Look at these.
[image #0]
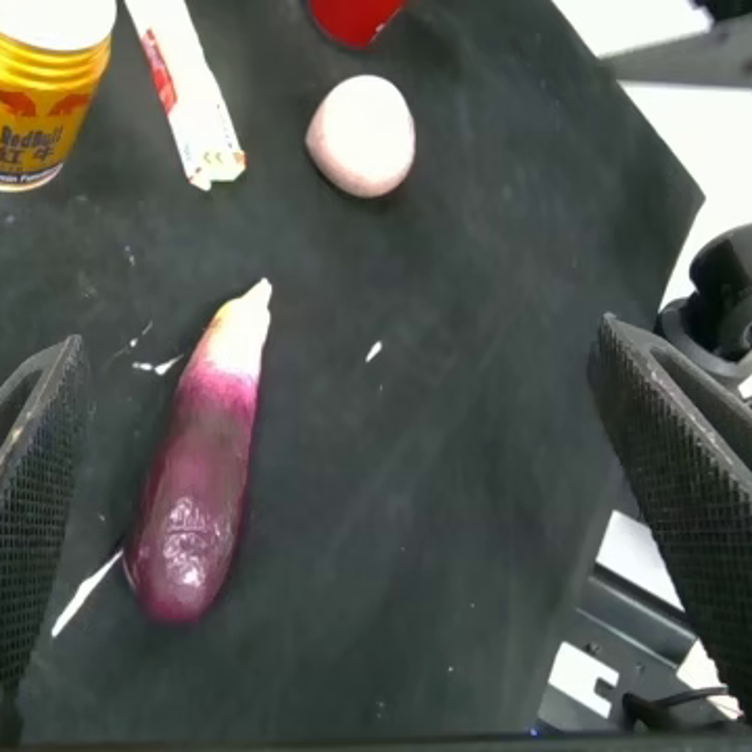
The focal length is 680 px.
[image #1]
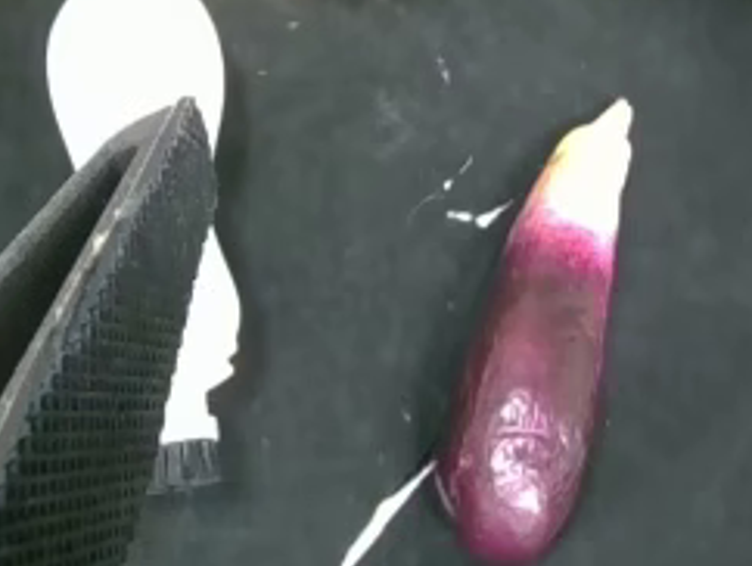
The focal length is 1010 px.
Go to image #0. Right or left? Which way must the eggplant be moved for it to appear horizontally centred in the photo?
right
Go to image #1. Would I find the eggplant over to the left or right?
right
